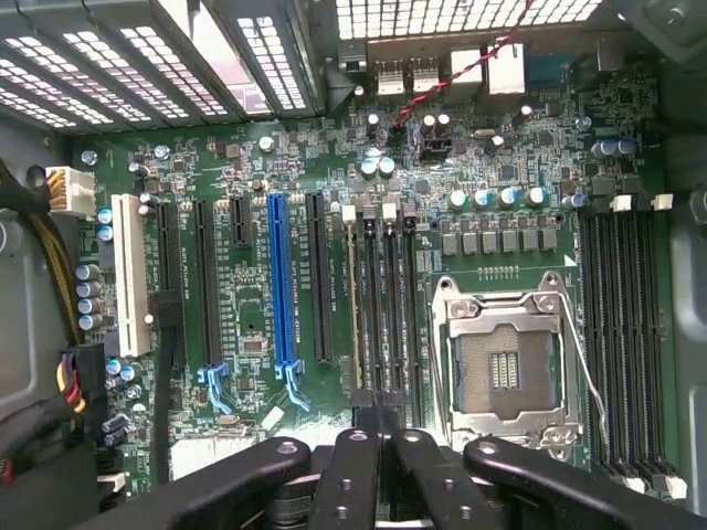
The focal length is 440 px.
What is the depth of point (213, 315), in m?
0.239
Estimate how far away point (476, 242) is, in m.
0.232
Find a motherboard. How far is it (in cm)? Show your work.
Location: (462, 260)
Edges: (87, 294), (668, 275)
Size in the image = √((668 - 87)² + (294 - 275)²) = 581 px
Real size ≈ 31.5 cm
Depth = focal length × real size / size in the image = 440 × 31.5 / 581 = 23.9 cm
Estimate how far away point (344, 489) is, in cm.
8.2
